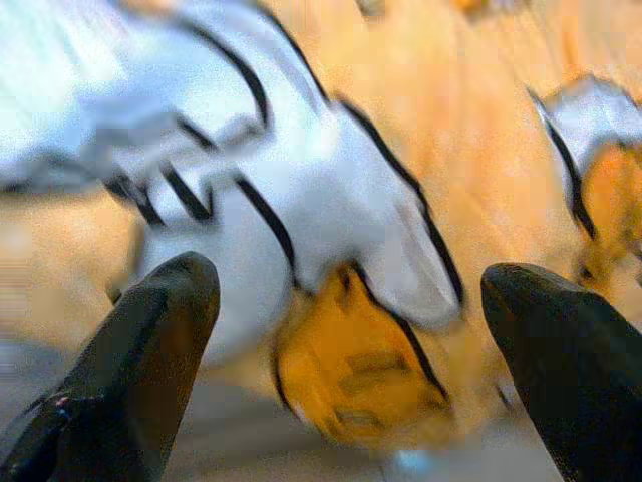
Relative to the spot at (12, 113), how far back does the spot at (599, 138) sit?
Approx. 0.109 meters
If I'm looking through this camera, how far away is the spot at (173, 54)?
Approx. 0.202 meters
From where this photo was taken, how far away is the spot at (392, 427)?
Approx. 0.296 meters
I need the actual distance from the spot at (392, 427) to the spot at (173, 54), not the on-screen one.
Approx. 0.279 meters
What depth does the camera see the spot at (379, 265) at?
Approx. 0.237 meters
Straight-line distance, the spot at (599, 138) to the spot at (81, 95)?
Approx. 0.325 meters
